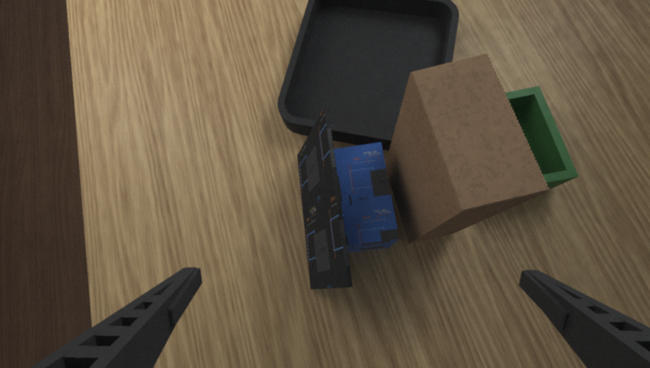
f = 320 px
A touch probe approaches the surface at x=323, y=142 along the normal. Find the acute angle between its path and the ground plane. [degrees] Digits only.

23

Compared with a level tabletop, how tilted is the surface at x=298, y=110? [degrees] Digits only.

0

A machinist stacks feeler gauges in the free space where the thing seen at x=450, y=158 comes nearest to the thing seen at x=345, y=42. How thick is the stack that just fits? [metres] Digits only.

0.004

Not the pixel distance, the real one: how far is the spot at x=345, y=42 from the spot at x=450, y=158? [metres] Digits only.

0.282

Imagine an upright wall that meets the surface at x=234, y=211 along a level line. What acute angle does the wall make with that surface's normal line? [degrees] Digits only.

0

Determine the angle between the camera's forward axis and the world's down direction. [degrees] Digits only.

17

